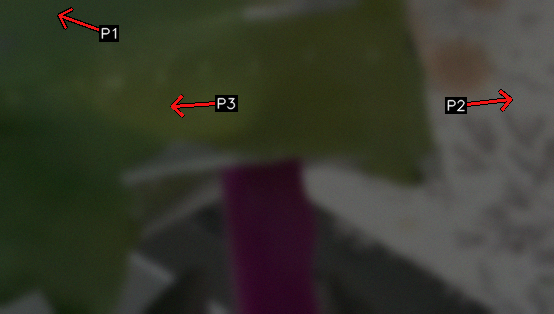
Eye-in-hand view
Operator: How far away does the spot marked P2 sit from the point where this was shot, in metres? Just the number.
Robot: 0.296
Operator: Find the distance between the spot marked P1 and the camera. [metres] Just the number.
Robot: 0.163
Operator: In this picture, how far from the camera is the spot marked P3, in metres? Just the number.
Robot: 0.154
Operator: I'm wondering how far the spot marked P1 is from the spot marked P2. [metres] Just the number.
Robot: 0.219
